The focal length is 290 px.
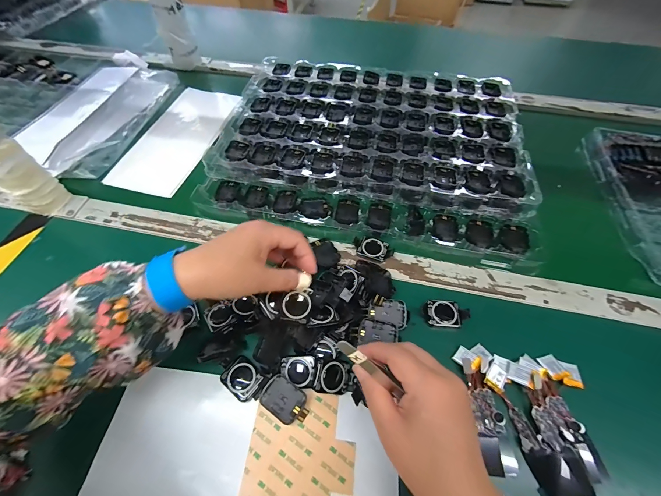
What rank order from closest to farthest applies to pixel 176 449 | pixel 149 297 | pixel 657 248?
pixel 149 297 < pixel 176 449 < pixel 657 248

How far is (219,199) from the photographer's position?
429 millimetres

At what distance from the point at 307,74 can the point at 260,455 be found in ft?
2.074

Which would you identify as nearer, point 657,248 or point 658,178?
point 657,248

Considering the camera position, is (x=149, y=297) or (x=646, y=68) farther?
(x=646, y=68)

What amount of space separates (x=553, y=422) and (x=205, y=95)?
79.3 cm

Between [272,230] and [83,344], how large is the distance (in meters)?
0.159

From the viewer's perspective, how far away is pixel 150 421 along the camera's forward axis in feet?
1.022

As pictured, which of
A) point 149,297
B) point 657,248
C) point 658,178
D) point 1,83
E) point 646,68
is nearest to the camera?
point 149,297

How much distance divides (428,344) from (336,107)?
42.5cm

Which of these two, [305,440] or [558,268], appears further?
[558,268]

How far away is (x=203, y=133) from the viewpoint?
601mm

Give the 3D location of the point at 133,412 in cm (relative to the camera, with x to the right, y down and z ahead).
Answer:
(-20.8, 17.3, 30.2)

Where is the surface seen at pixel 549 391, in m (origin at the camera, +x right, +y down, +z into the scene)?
(0.226, 0.148, 0.295)

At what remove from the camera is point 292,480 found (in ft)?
0.857

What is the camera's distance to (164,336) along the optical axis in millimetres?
246

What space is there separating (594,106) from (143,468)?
3.105 feet

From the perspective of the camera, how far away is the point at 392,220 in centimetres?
41.3

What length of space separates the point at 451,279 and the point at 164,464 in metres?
0.391

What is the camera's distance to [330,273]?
0.353m

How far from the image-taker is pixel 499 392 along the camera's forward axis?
291mm

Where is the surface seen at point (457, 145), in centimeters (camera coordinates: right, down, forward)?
(20.7, -16.8, 46.8)

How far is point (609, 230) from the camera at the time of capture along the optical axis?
0.474 meters
